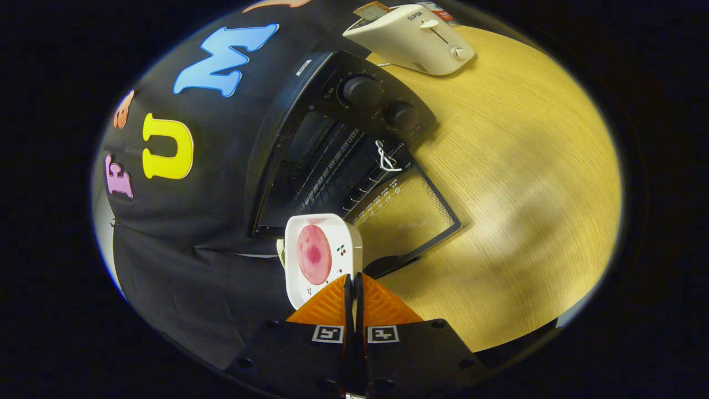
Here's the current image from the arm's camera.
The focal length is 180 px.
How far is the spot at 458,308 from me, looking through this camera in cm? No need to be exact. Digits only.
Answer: 16
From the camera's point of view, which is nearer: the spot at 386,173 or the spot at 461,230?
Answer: spot at 461,230
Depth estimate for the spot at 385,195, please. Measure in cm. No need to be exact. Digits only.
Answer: 29
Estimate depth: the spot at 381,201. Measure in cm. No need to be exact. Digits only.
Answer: 29
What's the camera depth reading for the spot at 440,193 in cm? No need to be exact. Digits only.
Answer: 21
